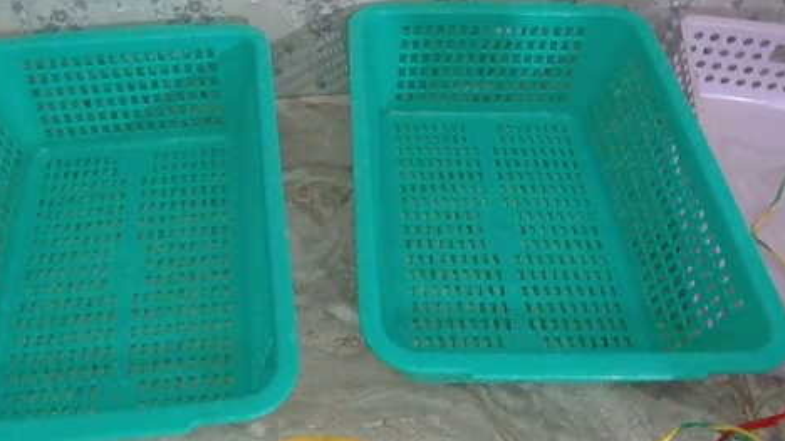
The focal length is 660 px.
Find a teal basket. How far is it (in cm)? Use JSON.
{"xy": [552, 233], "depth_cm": 56.1}
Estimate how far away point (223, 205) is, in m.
0.580
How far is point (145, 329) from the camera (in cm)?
51.1
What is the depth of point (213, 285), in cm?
53.1
